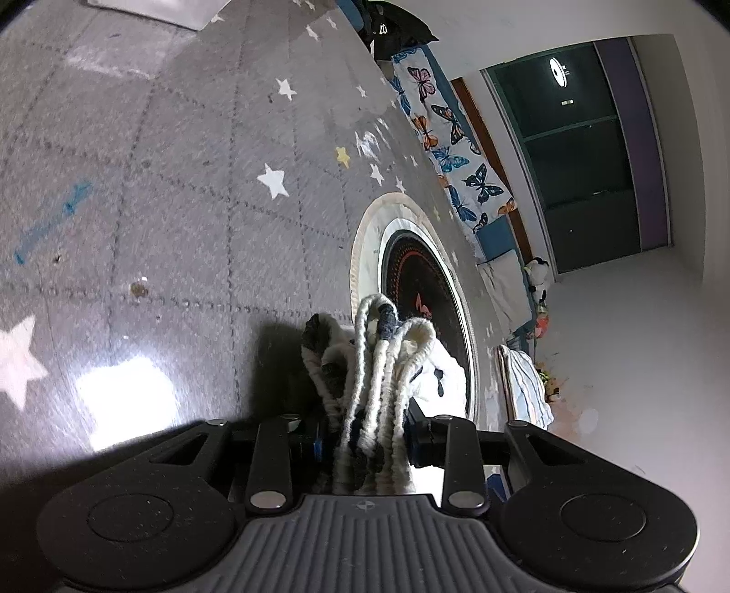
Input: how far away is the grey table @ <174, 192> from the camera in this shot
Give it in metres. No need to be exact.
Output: 0.12
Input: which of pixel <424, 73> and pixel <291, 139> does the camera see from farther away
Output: pixel <424, 73>
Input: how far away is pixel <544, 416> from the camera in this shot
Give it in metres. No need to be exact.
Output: 0.67
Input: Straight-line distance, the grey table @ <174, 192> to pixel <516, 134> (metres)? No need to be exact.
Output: 2.89
